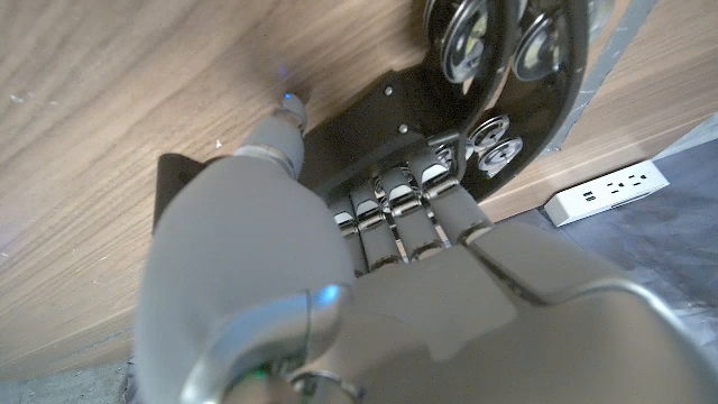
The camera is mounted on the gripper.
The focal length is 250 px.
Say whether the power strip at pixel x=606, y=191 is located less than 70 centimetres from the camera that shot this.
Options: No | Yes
Yes

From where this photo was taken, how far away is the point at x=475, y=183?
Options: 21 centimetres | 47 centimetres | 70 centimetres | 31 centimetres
21 centimetres

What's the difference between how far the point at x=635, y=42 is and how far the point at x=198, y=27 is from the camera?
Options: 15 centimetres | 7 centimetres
7 centimetres

